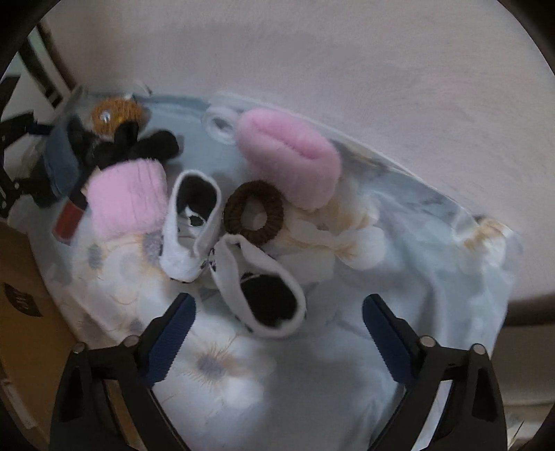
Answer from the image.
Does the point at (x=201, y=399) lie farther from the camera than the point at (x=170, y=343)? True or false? True
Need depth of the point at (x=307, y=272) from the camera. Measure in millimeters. Its depth is about 131 mm.
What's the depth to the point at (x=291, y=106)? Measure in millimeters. Depth: 137 mm.
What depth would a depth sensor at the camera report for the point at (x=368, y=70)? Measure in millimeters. It's 79 mm away.
